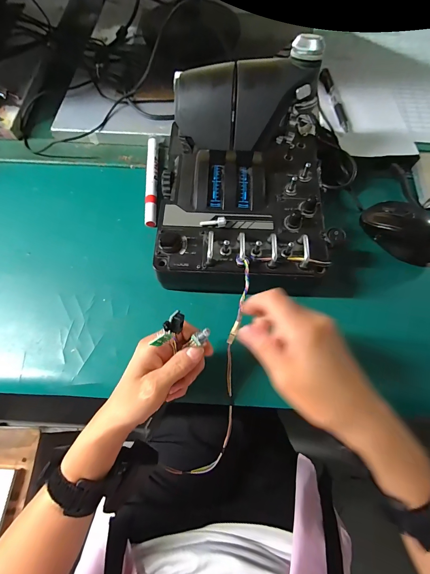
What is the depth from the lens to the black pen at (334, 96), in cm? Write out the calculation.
Edge pixels: (321, 69), (347, 132)
Actual span across the view ≈ 10.0 cm
Span in pixels = √((347 − 321)² + (132 − 69)²) = 68 px
Focal length ≈ 280 px
Distance = focal length × actual span ÷ span in pixels = 280 × 10.0 ÷ 68 = 41.2 cm
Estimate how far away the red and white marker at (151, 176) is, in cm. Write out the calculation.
Edge pixels: (152, 137), (150, 227)
Actual span across the view ≈ 12.3 cm
Span in pixels = √((152 − 150)² + (227 − 137)²) = 90 px
Distance = focal length × actual span ÷ span in pixels = 280 × 12.3 ÷ 90 = 38.3 cm
